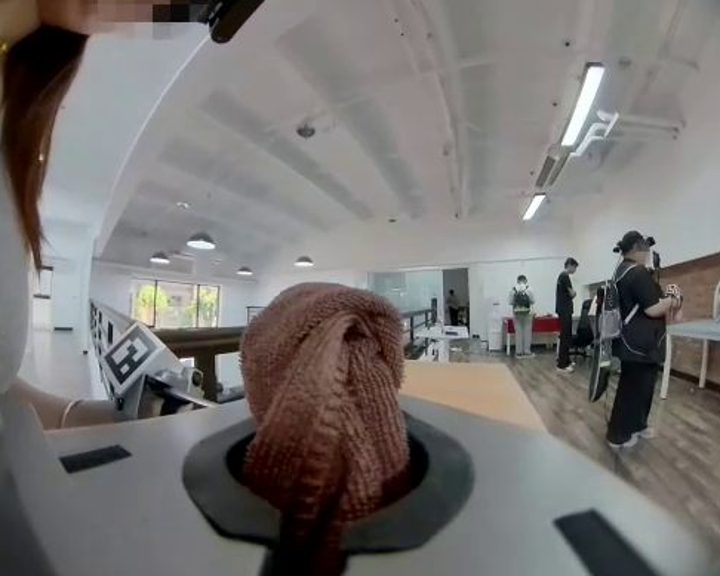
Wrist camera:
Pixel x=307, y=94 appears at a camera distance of 237 centimeters.
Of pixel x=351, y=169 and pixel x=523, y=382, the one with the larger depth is pixel x=351, y=169.
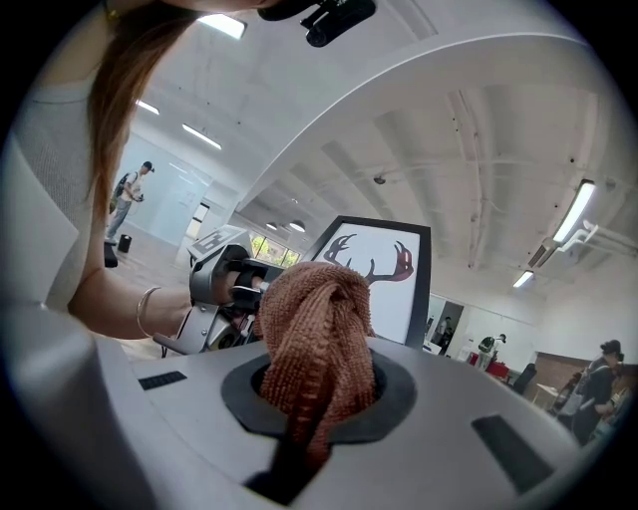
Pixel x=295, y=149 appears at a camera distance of 158 centimeters.
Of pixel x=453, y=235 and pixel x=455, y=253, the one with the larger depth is pixel x=455, y=253.
